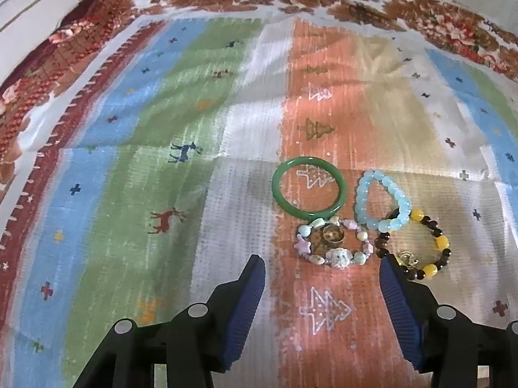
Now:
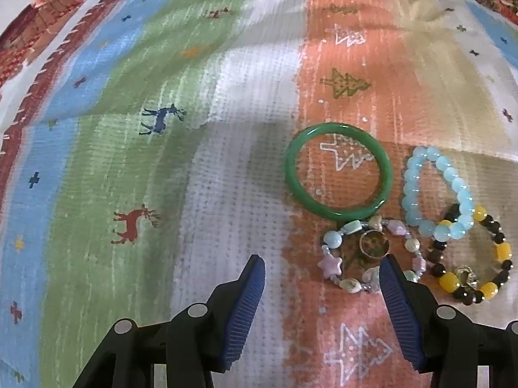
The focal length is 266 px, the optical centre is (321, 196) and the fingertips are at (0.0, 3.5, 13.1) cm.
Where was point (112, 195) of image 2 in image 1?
[149, 202]
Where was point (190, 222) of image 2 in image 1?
[208, 219]
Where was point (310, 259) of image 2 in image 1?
[289, 244]
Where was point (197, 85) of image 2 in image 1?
[210, 130]
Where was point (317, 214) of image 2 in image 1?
[294, 215]
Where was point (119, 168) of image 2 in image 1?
[153, 184]
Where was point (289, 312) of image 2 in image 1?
[275, 277]
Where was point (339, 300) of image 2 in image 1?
[309, 269]
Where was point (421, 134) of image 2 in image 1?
[371, 162]
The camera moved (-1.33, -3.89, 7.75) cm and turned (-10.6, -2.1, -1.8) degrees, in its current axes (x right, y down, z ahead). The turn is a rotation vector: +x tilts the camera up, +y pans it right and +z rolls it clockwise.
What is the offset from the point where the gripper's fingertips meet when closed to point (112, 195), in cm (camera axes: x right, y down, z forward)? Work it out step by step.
Match in image 1: (149, 202)
Lens distortion: too large to triangulate
Depth by eye ≈ 13.8 cm
Right of the camera ≈ -14.1 cm
Down from the camera ≈ 0.0 cm
From the fingertips = (right, down, depth) - fingertips = (-14.1, 0.0, 13.8) - (0.0, 3.5, 13.1) = (-14.1, -3.5, 0.7) cm
Is that point where the fingertips would close? no
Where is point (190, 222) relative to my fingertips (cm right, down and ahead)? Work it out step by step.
Match in image 1: (208, 219)
Lens distortion: significant, but it mostly cancels in the depth
Without the rotation = (208, 219) rotated by (10.6, 2.1, 1.8) degrees = (219, 166)
Disparity in y = 166 - 222 = -56 px
Pixels from centre = 166 - 196 = -30 px
Depth = (focal length · move down - pixels from centre · move ahead) / disparity = (266 · (-3.89) - (-30) · 7.75) / (-56) = (-1034.74 - (-232.5)) / (-56) = -802.24 / (-56) = 14.3 cm
Right of the camera ≈ -7.8 cm
Down from the camera ≈ 1.5 cm
From the fingertips = (right, down, depth) - fingertips = (-7.8, 1.5, 14.3) - (0.0, 3.5, 13.1) = (-7.8, -2.0, 1.2) cm
Is that point where the fingertips would close? no
